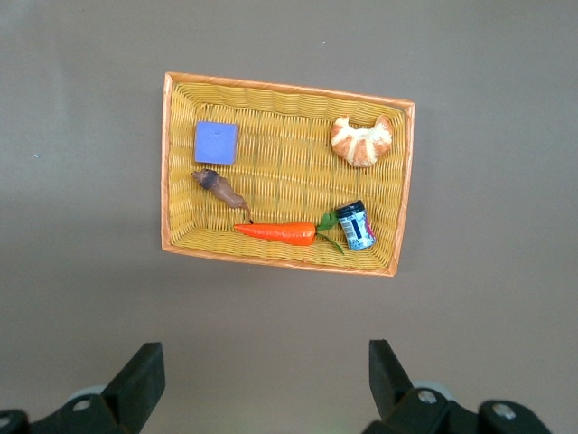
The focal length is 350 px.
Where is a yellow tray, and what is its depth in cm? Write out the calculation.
Position in the image: (169, 163)
Opposite edges: (161, 162), (409, 189)
Apparent span = √((409 − 161)² + (189 − 162)²) = 249 px
Physical span ≈ 39.7 cm
Depth = focal length × physical span / apparent span = 350 × 39.7 / 249 = 55.8 cm
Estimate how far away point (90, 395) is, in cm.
10.8
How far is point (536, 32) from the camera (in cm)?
59.1
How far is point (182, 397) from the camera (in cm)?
67.3
